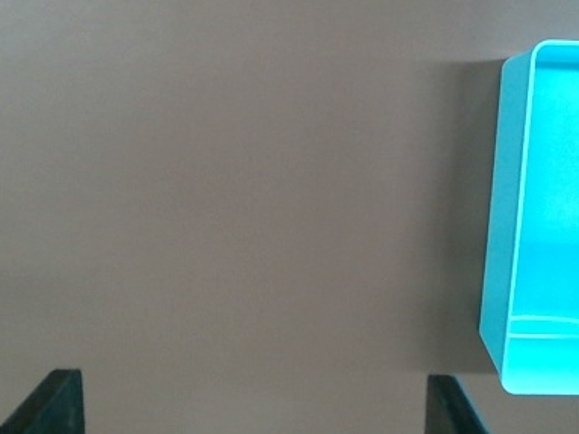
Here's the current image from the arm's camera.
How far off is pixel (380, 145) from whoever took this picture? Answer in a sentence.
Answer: It's 599 mm away.
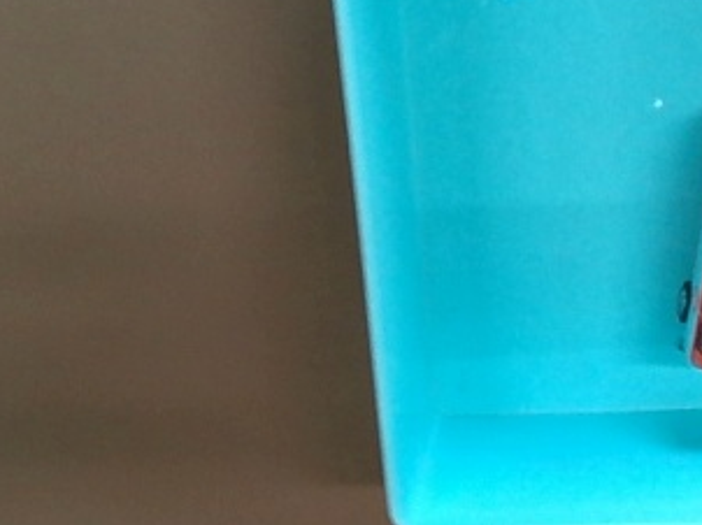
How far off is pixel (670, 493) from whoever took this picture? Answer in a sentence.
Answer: It's 374 mm away.
